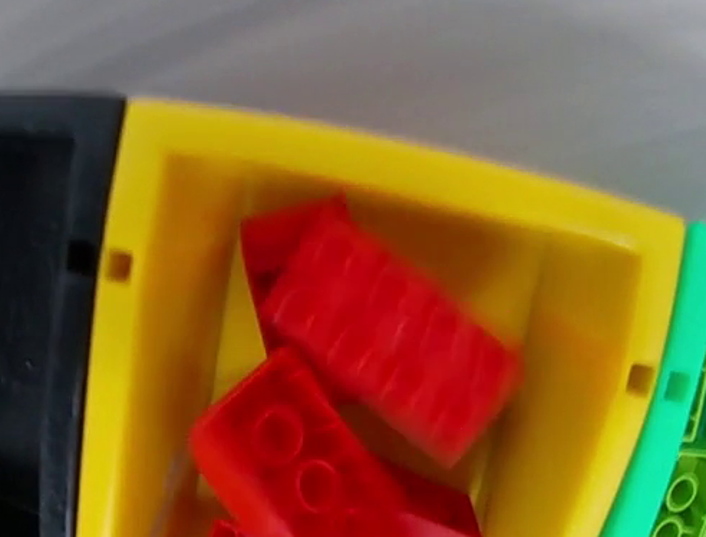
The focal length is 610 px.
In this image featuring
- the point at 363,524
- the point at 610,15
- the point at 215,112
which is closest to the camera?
the point at 215,112

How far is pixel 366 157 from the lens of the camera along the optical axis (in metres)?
0.113

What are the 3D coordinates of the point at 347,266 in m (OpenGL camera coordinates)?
(-0.001, 0.001, -0.142)

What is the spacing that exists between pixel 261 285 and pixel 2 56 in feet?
0.459

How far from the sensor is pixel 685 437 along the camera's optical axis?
0.168m

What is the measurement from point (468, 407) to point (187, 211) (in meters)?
0.079

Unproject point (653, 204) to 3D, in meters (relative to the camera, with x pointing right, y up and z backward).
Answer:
(0.104, 0.025, -0.188)

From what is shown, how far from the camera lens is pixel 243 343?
0.634 ft

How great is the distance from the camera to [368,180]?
11.4 cm

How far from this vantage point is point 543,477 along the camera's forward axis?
0.465ft

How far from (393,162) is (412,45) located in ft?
0.303

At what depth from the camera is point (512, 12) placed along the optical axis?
185 mm

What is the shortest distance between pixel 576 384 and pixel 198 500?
0.134 meters

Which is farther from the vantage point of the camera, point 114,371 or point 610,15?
point 610,15

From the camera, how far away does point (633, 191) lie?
7.39 inches

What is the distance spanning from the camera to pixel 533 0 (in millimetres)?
184

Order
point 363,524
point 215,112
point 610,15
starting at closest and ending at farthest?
point 215,112
point 363,524
point 610,15

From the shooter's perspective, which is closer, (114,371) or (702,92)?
(114,371)

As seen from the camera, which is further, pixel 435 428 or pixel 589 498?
pixel 435 428

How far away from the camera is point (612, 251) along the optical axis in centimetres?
12.6

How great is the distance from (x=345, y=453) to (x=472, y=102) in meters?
0.117

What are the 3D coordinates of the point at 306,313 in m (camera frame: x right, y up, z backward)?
(-0.011, -0.010, -0.139)

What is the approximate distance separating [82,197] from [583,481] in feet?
0.400
